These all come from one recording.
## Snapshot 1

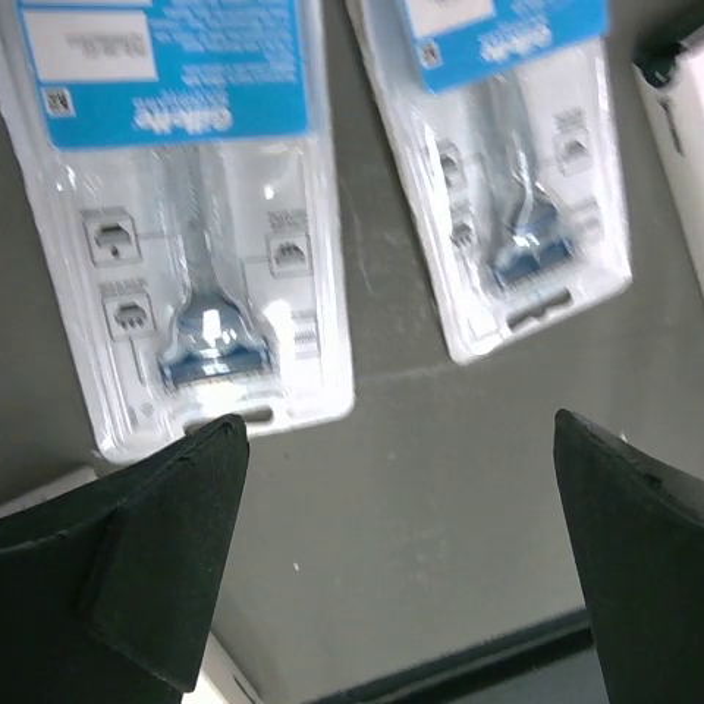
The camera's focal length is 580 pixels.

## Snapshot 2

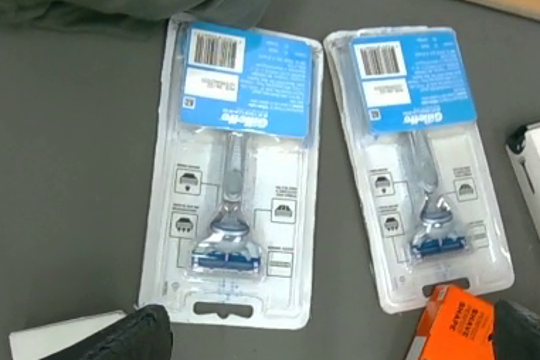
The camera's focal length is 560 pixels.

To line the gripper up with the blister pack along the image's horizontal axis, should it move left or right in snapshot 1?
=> left
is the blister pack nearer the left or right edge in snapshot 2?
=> right
